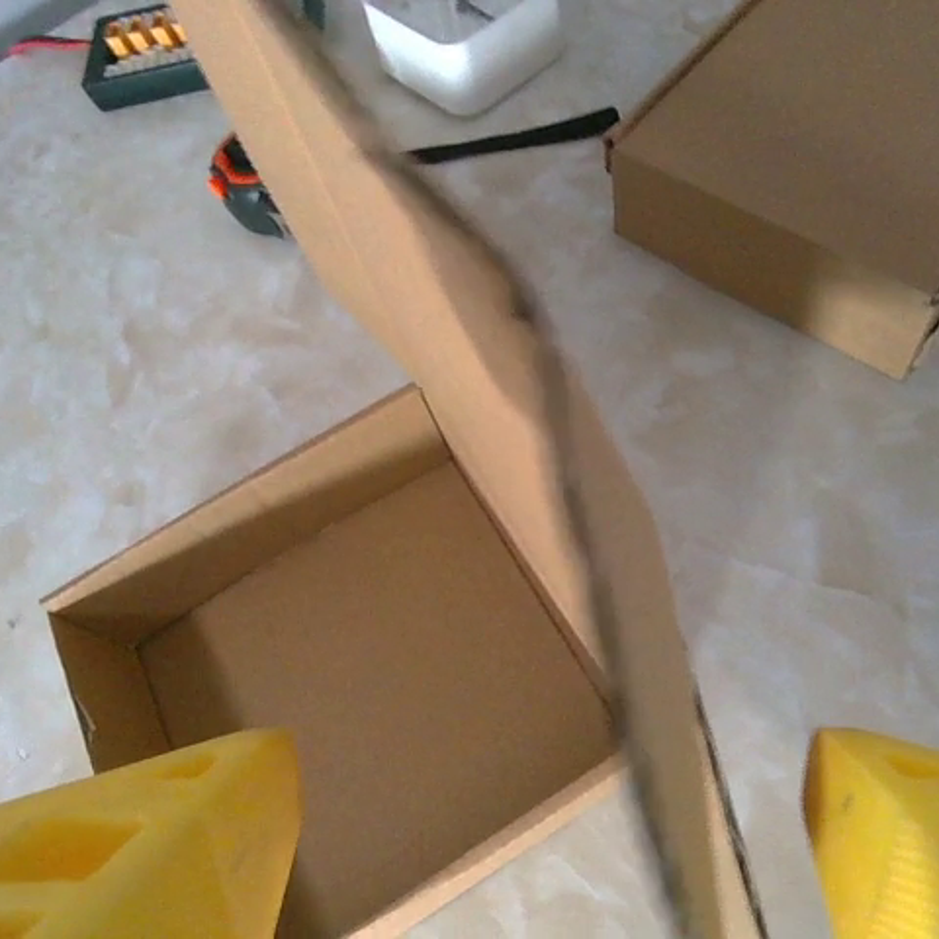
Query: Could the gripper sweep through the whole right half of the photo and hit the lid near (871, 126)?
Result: yes
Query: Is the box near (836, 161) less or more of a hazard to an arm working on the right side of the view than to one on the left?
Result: more
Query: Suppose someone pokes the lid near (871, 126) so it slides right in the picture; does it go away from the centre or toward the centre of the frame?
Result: away from the centre
